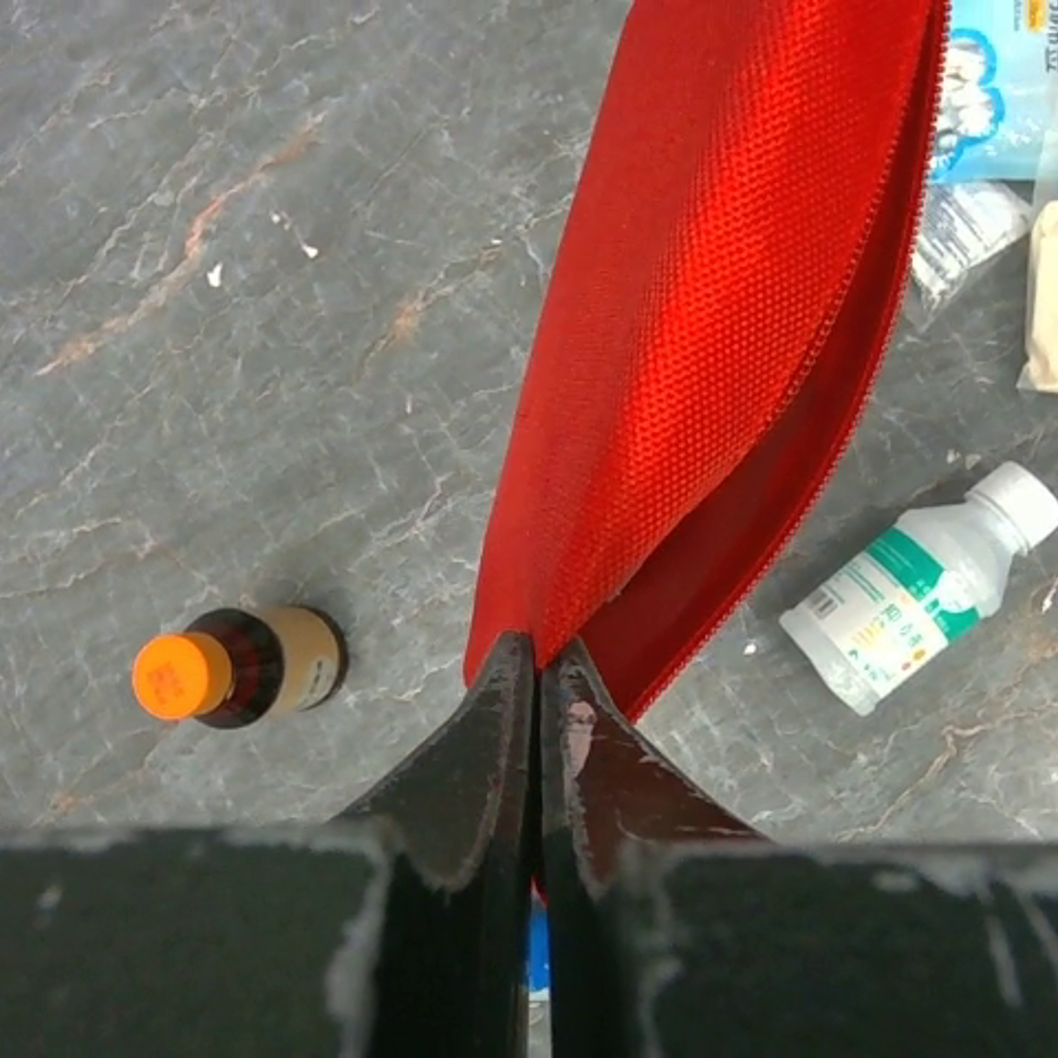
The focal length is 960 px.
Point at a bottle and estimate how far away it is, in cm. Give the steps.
Location: (918, 589)
Endpoints: (817, 669), (1044, 487)
Size in the image = √((1044 − 817)² + (669 − 487)²) = 291 px
True size ≈ 9.9 cm
Distance from the camera = focal length × true size / size in the image = 960 × 9.9 / 291 = 32.7 cm
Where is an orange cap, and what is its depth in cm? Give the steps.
Location: (184, 666)
Endpoints: (133, 676), (232, 676)
Size in the image = 232 − 133 = 99 px
True size ≈ 3.3 cm
Distance from the camera = focal length × true size / size in the image = 960 × 3.3 / 99 = 32.0 cm
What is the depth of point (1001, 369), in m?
0.362
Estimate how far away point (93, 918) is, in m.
0.032
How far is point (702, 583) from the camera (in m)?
0.152
